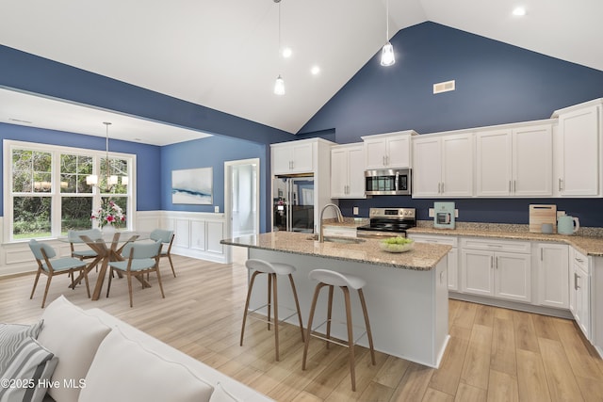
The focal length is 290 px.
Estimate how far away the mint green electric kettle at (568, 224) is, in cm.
347.9
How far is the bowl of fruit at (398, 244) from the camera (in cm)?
242.4
